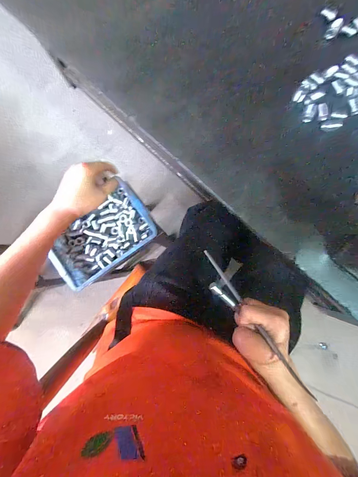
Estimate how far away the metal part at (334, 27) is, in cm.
40.3
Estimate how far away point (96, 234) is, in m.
0.534
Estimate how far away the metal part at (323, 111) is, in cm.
38.5
